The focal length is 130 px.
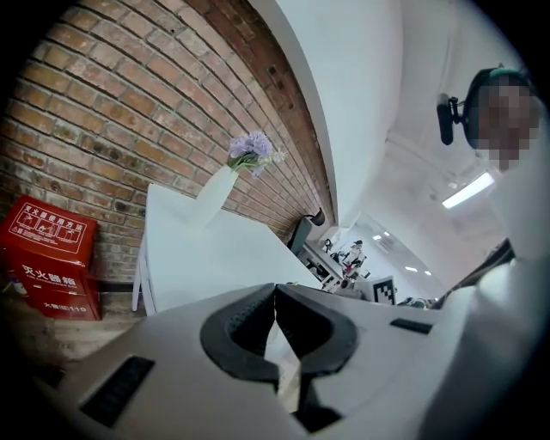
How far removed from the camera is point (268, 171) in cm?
71.9

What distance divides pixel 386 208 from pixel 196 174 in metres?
3.866

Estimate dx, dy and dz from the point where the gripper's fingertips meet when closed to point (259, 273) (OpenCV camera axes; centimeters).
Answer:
(-6.6, 13.5, 32.7)

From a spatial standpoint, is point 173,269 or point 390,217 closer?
point 173,269

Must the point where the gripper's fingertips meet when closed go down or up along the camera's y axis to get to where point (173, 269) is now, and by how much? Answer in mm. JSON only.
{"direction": "down", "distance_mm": 47}

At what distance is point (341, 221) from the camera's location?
283.2 cm

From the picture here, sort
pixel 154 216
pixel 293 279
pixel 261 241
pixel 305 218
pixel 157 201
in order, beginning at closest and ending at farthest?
pixel 154 216 → pixel 157 201 → pixel 293 279 → pixel 261 241 → pixel 305 218

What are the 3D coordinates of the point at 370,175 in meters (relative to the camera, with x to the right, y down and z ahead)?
(1.899, -0.897, 2.178)

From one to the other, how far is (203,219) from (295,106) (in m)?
0.677

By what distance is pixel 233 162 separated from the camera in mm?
309

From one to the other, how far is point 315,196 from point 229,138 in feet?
3.666

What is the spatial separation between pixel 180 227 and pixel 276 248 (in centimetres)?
54.6

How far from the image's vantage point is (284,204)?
1.062m

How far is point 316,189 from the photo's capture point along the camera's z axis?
1.286 m

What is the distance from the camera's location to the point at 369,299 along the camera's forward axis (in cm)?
16.2

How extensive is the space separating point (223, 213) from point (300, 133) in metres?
0.633

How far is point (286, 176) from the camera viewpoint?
0.854 m

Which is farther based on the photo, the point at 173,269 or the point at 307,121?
the point at 307,121

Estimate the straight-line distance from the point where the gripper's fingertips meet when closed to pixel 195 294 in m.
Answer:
0.217

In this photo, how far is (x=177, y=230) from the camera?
0.307 meters

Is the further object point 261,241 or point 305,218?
point 305,218

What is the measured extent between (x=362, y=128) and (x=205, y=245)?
4.305 feet

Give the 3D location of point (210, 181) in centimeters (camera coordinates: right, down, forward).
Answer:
(-17.4, -10.5, 32.1)

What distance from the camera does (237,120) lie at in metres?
0.432

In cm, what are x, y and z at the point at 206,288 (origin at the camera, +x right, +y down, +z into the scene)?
(-15.0, 14.8, 24.5)

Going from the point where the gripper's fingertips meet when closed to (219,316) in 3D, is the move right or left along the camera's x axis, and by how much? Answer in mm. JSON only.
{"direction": "left", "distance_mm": 38}

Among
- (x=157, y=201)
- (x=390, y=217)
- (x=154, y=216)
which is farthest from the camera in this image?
(x=390, y=217)
